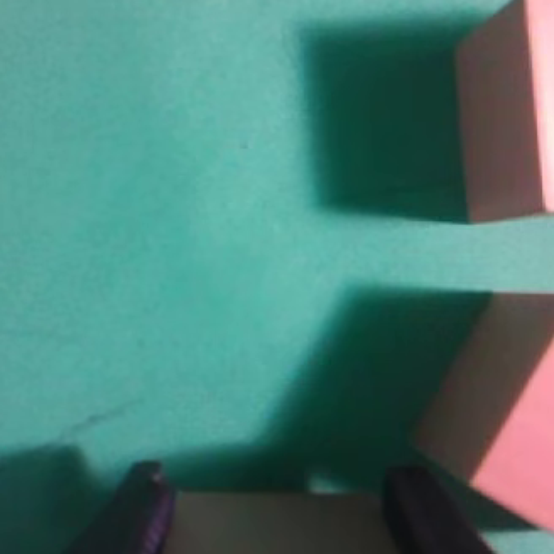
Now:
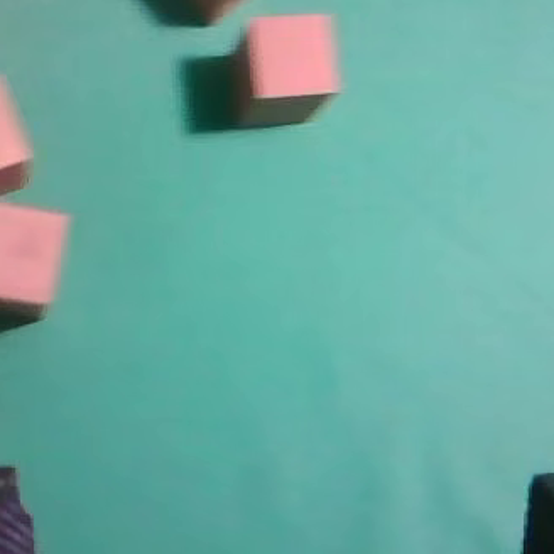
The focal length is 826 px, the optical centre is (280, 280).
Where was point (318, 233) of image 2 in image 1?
out of view
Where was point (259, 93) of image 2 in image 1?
out of view
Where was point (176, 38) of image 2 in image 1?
out of view
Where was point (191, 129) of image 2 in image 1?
out of view
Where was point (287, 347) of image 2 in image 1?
out of view
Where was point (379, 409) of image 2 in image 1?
out of view
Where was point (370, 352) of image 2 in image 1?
out of view
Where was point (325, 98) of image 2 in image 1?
out of view
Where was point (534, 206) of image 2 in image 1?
out of view
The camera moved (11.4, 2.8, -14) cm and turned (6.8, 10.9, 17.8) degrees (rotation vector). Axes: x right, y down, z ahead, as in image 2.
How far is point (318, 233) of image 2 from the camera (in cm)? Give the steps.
Match in image 1: out of view, so can't triangulate
Estimated depth ~ 32.0 cm
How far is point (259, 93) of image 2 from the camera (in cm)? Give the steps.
Match in image 1: out of view, so can't triangulate
Estimated depth ~ 29.7 cm
